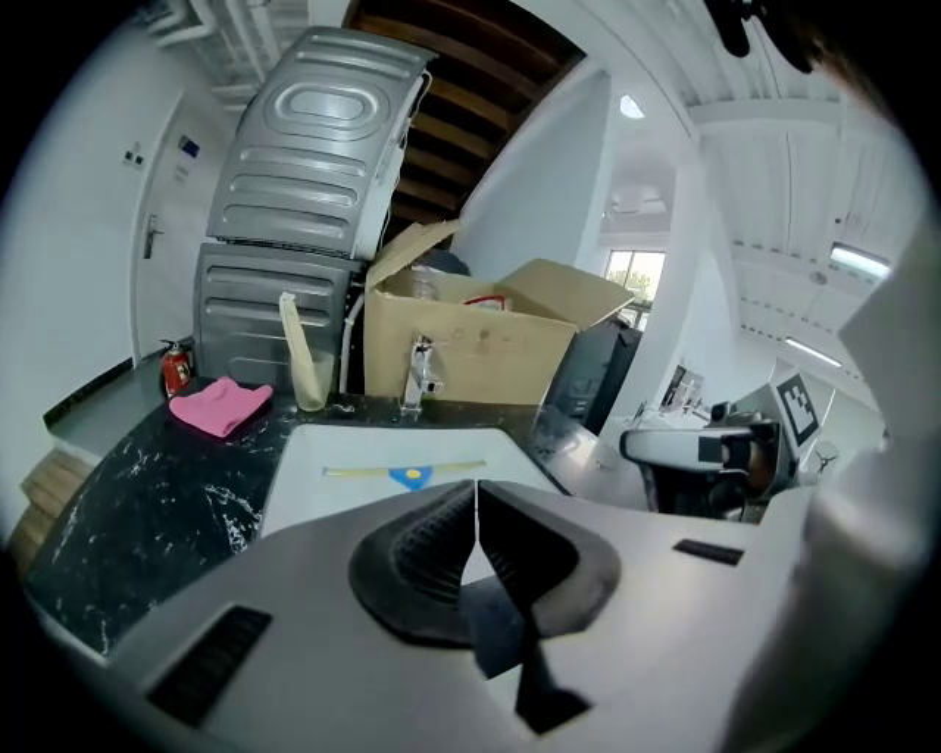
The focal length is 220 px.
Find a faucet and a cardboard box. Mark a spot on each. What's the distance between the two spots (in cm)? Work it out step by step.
Faucet: pixel (427, 375), depth ~ 37.6 cm
Cardboard box: pixel (494, 356), depth ~ 54.2 cm
Difference in the image plane ~ 14.2 cm
Depth difference = 54.2 - 37.6 = 16.6 cm
Straight-line distance = sqrt(difference in the image plane**2 + depth difference**2) = sqrt(14.2**2 + 16.6**2) = 21.8 cm
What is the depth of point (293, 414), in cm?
33.3
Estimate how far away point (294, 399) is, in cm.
36.5
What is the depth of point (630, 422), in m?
0.98
